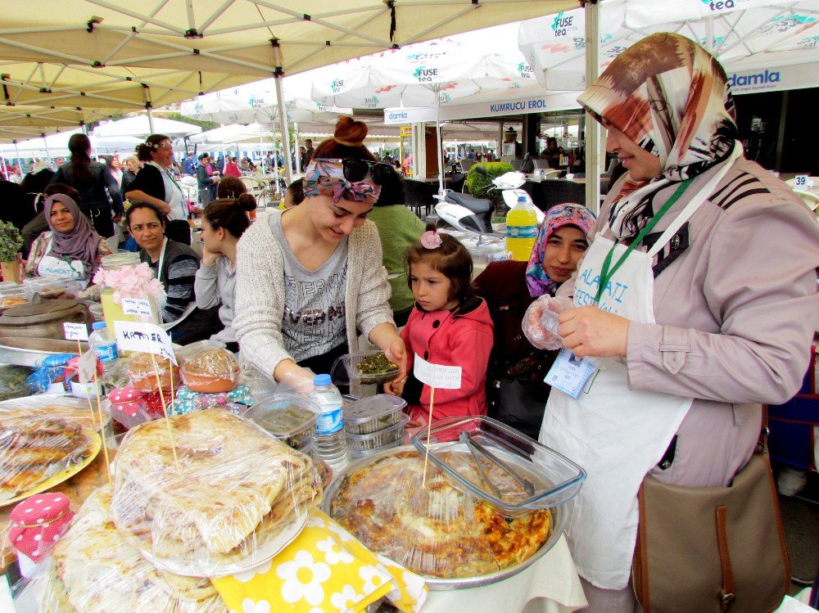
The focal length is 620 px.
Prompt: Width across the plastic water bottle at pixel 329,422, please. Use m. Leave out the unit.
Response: 0.06

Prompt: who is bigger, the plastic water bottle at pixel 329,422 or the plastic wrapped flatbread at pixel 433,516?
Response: plastic wrapped flatbread

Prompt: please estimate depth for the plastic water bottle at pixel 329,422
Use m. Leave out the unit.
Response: 1.26

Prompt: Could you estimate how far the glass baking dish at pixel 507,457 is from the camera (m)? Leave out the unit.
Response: 1.25

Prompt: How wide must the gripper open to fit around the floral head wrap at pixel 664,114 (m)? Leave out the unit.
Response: 0.29

